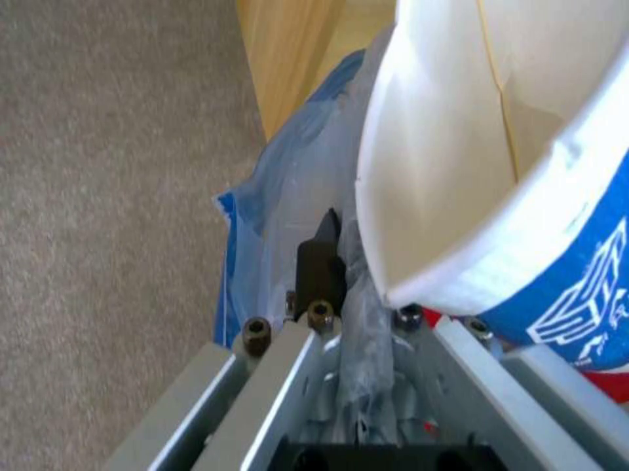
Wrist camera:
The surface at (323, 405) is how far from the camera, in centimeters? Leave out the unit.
9.5
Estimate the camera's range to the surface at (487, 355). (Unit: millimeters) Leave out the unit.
79
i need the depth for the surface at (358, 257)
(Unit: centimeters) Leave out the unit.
11.5
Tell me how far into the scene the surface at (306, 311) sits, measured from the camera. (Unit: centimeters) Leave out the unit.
10.6
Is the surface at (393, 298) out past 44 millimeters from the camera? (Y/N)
Y
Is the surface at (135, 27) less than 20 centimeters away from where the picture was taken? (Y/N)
N
